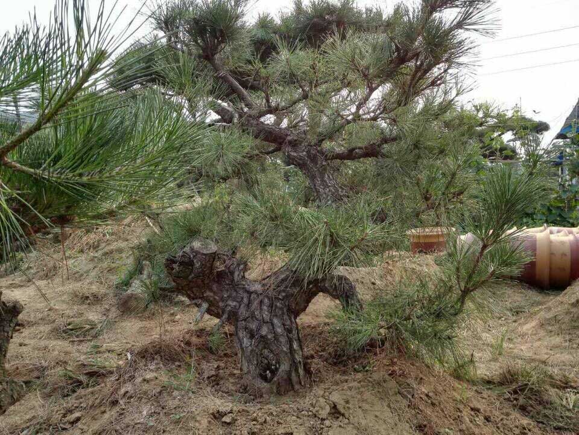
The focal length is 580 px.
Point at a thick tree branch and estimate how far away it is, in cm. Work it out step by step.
Position in the image: (360, 150)
Opposite edges: (325, 158), (397, 139)
Size in pixels = sqrt((397 - 325)^2 + (158 - 139)^2) = 74 px
Physical size: about 50.0 cm
Distance = focal length * physical size / size in pixels = 580 * 50.0 / 74 = 391.9 cm
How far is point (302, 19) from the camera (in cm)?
521.5
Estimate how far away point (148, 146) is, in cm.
235.4
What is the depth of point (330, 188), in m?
3.81
